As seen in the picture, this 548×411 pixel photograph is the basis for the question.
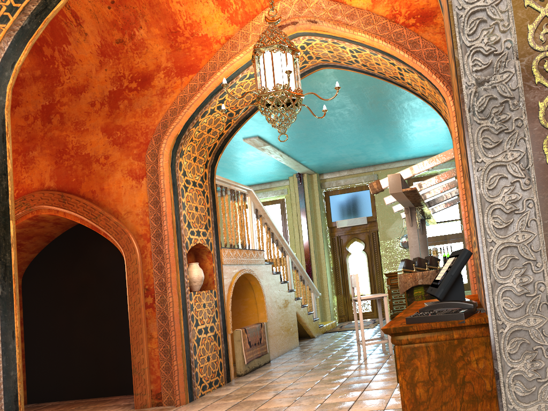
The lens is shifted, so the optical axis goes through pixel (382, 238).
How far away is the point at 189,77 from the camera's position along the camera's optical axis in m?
5.80

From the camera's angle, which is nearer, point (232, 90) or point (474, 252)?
point (474, 252)

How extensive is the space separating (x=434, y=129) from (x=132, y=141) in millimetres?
6529

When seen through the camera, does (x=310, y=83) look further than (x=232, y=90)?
Yes

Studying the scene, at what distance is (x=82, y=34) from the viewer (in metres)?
5.82

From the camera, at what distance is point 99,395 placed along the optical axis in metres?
6.65

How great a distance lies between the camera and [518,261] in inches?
71.7

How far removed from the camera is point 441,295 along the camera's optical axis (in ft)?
7.81

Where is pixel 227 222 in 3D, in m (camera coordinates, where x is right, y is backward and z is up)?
(-2.53, -7.37, 0.25)

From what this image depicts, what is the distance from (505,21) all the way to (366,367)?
5310 millimetres

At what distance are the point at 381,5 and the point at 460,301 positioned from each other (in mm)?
4472

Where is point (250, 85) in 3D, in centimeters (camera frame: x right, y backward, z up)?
(-185, -622, 208)

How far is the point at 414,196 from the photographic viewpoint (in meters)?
6.61

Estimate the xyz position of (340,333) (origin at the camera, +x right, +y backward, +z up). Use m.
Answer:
(-1.00, -10.85, -2.26)

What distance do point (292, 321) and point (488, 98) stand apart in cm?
808

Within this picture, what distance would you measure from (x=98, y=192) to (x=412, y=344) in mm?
5580

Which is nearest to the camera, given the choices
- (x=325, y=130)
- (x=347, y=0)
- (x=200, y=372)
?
(x=347, y=0)

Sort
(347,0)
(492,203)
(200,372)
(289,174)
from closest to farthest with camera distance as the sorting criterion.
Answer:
(492,203)
(347,0)
(200,372)
(289,174)

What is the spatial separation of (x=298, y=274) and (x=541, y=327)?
28.8 feet

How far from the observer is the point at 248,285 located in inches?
315

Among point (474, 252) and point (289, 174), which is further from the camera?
point (289, 174)

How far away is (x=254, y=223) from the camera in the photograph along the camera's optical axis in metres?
8.25

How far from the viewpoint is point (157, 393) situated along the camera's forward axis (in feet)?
18.5
